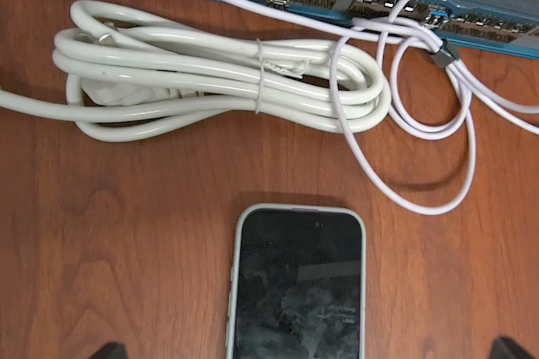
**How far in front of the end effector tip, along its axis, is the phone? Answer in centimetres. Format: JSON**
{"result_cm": 8.1}

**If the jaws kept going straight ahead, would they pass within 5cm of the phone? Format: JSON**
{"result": false}

